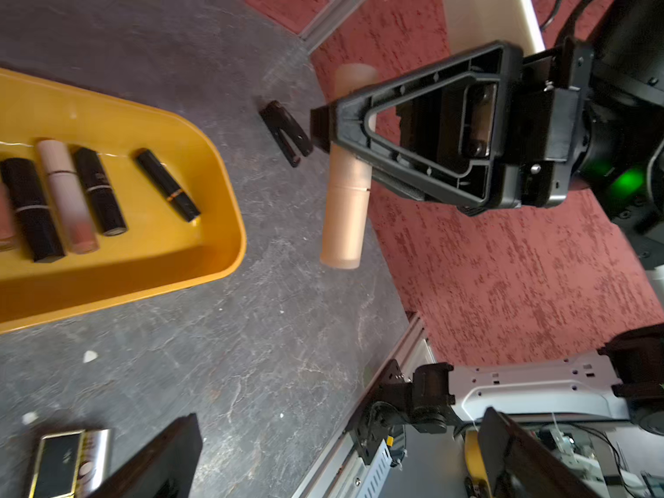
Say whether the arm needs to shift left or right to align with the storage box seen at (236, 247).
Answer: left
what depth is the storage box seen at (236, 247) at
Answer: 324 mm
how much to move the arm left or right and up or down so it lines up with the peach lipstick seen at (342, 206)
Answer: 1 mm right, then 46 mm up
